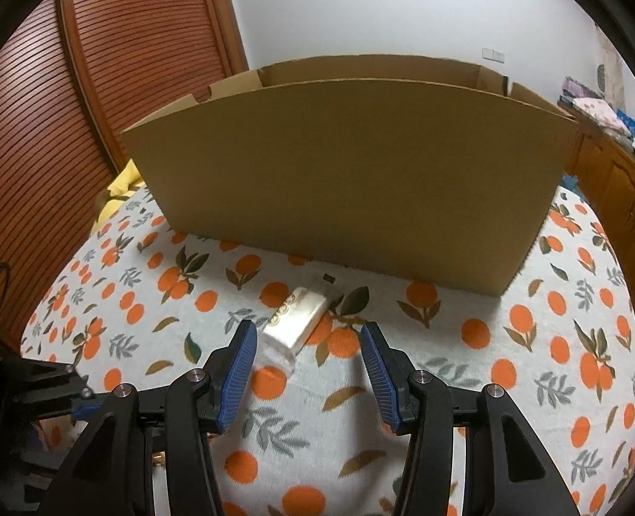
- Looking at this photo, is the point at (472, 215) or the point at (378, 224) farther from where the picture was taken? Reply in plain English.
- the point at (378, 224)
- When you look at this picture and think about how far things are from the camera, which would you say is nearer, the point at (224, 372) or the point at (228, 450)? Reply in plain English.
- That would be the point at (224, 372).
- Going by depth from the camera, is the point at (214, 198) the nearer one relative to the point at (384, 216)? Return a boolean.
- False
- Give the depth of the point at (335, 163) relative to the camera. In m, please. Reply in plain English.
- About 0.119 metres from the camera.
